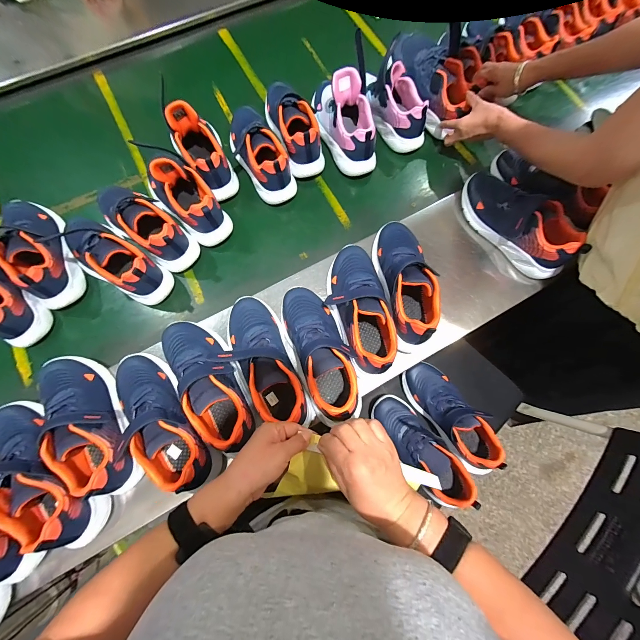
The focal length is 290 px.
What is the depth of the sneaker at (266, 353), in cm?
46.5
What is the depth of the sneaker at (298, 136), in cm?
63.4
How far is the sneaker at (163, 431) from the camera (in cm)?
45.6
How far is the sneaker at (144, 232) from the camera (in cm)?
57.6
